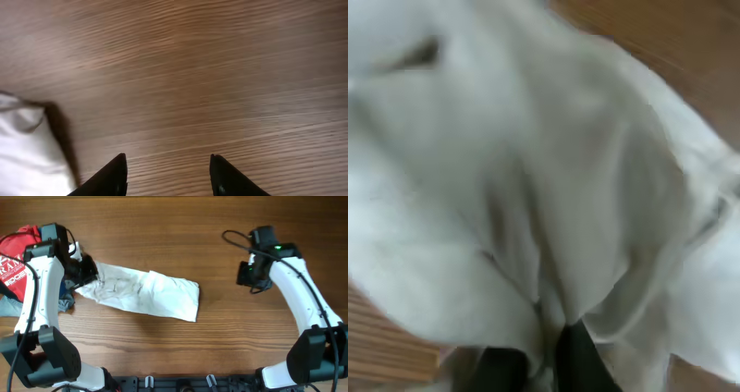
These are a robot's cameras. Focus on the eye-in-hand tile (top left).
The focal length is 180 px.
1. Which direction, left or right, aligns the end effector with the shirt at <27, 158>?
left
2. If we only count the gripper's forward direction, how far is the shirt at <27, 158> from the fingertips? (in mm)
105 mm
